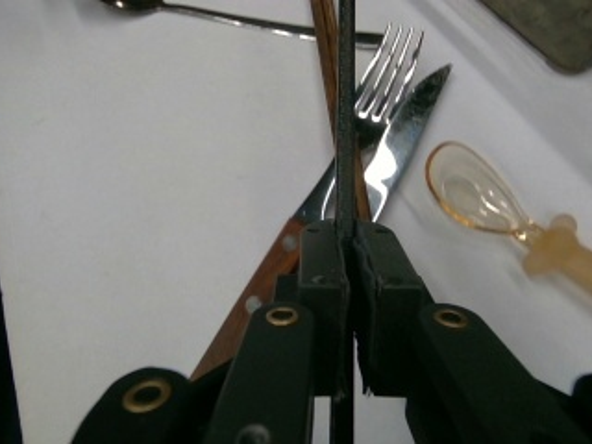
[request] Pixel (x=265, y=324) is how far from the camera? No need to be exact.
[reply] Its depth is about 7 centimetres.
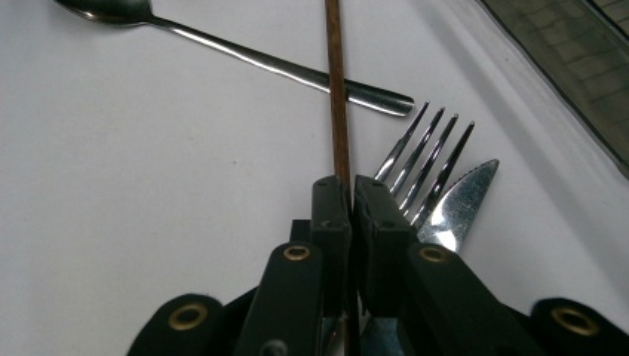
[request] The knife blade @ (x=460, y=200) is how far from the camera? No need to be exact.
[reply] Its depth is about 11 centimetres.
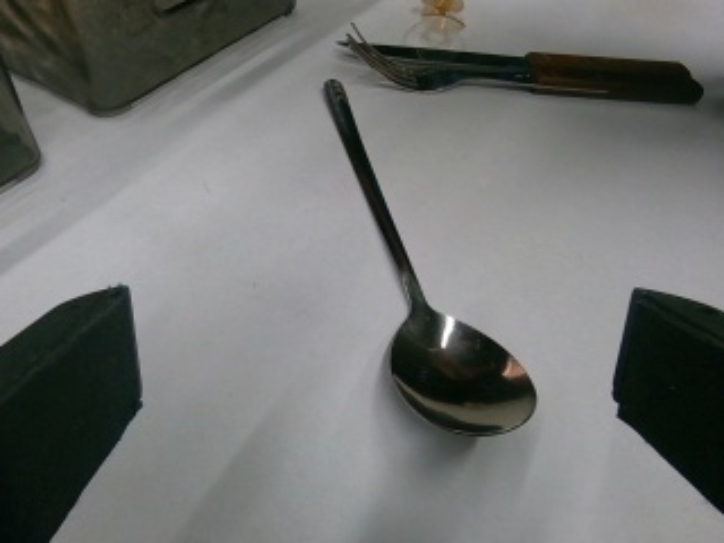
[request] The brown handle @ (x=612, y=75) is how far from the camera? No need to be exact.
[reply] Its depth is about 27 centimetres.
